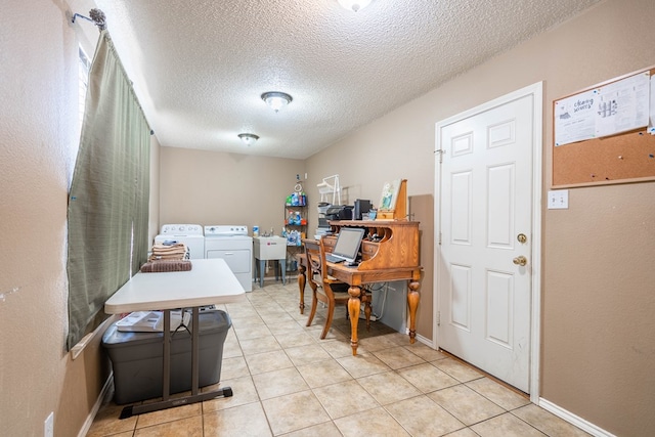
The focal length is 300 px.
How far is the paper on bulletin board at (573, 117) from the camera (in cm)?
167.7
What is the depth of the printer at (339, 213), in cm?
349.7
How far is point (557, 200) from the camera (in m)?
1.759
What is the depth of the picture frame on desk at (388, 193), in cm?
288.5
